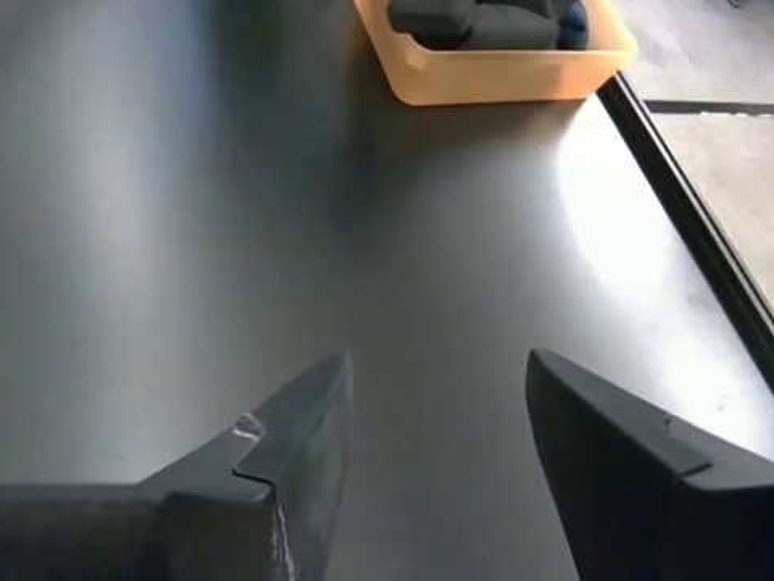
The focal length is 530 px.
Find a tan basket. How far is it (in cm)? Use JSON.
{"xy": [439, 78], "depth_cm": 45.6}
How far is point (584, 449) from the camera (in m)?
0.082
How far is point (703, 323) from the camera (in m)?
0.463
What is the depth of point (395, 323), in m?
0.376
